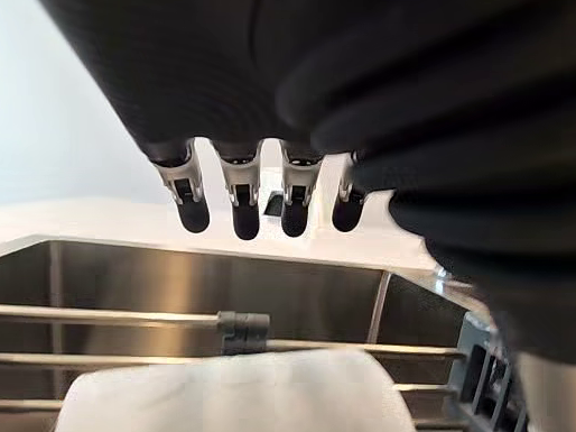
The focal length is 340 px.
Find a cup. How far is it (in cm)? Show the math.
Position in the image: (242, 422)
Opposite edges: (59, 419), (411, 419)
Apparent size = 411 − 59 = 352 px
Physical size ≈ 8.3 cm
Depth = focal length × physical size / apparent size = 340 × 8.3 / 352 = 8.0 cm
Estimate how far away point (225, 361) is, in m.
0.091
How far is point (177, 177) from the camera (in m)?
0.138
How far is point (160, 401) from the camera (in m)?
0.080
